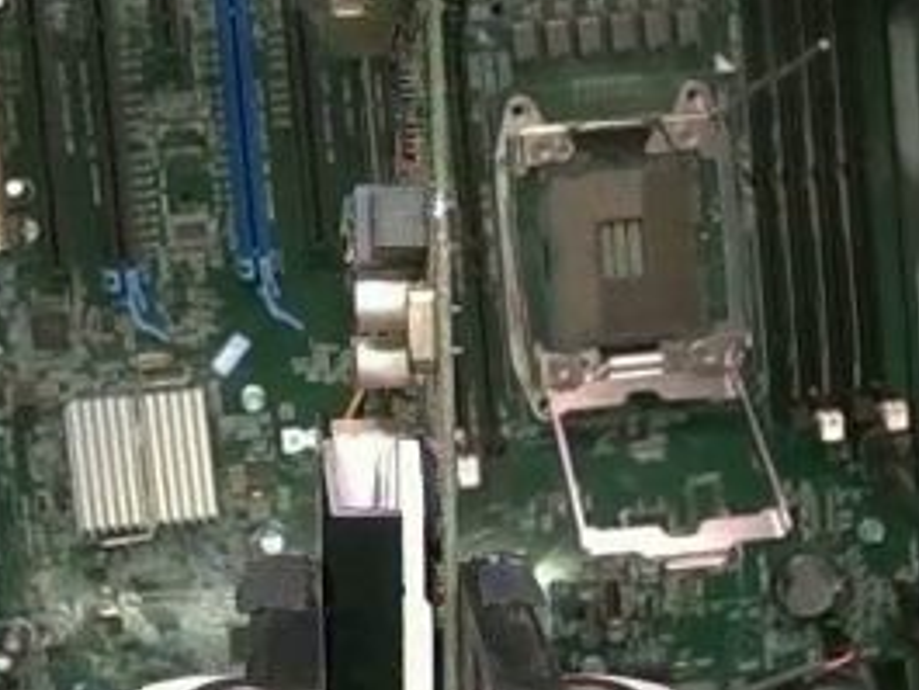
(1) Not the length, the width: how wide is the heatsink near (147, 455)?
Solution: Roughly 1.7 in.
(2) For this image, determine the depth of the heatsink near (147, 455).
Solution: The heatsink near (147, 455) sits about 16.8 in away.
